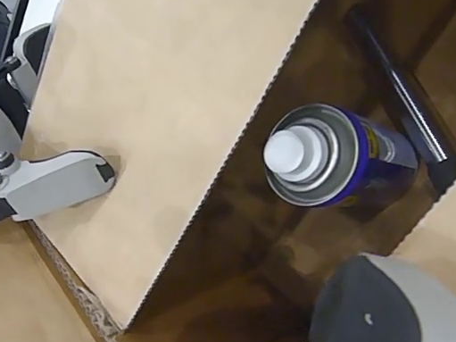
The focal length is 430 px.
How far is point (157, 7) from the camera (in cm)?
15.8
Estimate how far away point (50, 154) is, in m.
0.23
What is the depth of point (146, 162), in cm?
17.6
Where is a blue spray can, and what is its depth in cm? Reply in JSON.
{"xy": [327, 159], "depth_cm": 16.4}
